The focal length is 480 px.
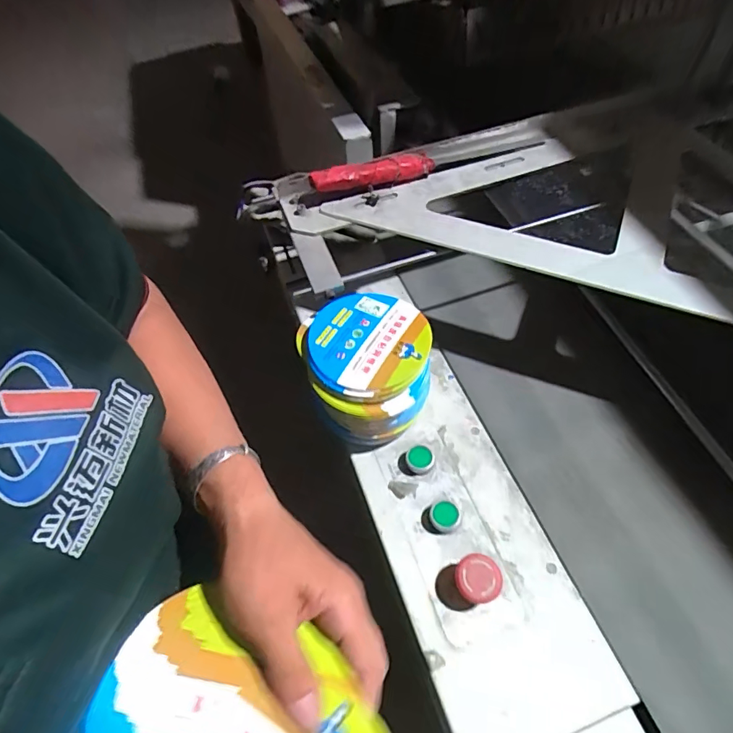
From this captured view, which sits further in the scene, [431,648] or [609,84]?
[609,84]

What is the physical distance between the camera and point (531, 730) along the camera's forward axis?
354mm

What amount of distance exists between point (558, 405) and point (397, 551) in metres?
0.225

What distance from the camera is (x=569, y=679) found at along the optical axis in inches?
14.53

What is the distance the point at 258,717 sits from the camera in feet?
0.775

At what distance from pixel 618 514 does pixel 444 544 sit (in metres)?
0.166

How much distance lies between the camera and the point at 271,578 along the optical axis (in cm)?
24.9

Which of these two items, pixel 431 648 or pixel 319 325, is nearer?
pixel 431 648

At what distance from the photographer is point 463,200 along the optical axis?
51.0 cm

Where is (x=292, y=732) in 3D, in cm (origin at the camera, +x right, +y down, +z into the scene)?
(-3.6, 18.0, 23.3)

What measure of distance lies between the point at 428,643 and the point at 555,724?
105 mm

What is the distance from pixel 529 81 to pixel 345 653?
75.1 cm

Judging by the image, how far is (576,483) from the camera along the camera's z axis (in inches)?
18.04

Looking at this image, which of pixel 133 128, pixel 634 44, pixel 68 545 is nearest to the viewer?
pixel 68 545

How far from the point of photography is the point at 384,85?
0.655 metres

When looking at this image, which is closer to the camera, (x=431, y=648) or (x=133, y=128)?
(x=431, y=648)

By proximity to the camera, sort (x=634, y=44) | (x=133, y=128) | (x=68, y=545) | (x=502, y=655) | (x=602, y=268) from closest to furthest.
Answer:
(x=68, y=545)
(x=502, y=655)
(x=602, y=268)
(x=634, y=44)
(x=133, y=128)

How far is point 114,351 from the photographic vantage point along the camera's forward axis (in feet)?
0.735

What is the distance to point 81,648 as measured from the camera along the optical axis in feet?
0.645

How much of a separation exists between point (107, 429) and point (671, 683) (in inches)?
17.83

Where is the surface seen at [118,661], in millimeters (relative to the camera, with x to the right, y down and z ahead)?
(-129, 154, 248)

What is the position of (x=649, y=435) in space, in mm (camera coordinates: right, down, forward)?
(315, 77, 528)

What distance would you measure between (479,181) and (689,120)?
27.3cm
